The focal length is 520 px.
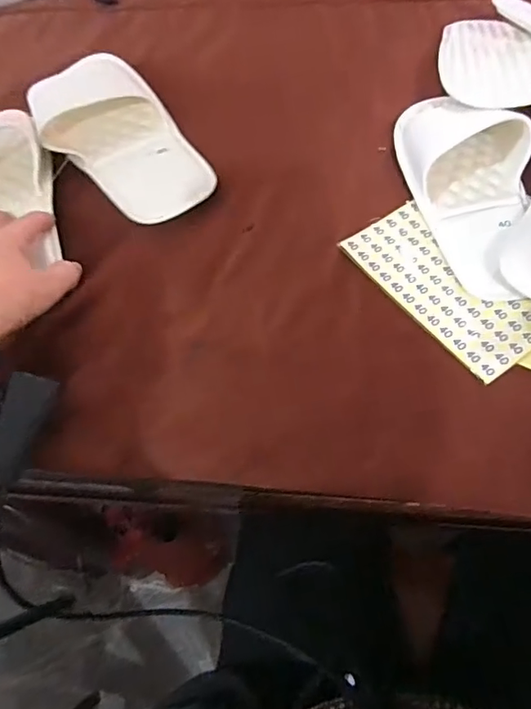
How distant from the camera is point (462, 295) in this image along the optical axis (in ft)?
1.262

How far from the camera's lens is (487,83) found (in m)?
0.431

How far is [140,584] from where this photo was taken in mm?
1100

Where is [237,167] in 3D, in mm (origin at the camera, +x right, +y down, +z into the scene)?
(-23, -175, 496)

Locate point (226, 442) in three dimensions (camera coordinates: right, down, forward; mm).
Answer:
(-24, 60, 352)

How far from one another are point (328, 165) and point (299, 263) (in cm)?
11.4

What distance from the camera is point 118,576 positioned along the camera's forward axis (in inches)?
42.73

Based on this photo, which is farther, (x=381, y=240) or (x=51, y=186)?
(x=51, y=186)

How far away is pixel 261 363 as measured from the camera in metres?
0.381

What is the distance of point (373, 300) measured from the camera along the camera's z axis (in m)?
0.397

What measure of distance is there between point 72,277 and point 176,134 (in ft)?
0.633

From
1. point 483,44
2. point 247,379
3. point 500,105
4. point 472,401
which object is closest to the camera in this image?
point 472,401

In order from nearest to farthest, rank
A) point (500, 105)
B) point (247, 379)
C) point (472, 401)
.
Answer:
point (472, 401) → point (247, 379) → point (500, 105)

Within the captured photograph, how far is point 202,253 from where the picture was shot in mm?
451

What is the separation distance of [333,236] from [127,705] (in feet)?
3.377

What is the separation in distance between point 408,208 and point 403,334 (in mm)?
132

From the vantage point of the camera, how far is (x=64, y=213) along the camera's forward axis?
0.496 metres

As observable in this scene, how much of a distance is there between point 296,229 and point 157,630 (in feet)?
3.059

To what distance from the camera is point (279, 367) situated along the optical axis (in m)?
0.377

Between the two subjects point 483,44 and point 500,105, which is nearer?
point 500,105

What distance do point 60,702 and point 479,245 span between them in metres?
1.122

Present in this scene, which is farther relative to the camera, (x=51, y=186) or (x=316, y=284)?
(x=51, y=186)

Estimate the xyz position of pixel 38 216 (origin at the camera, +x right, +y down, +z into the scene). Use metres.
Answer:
(-0.185, -0.114, 0.461)
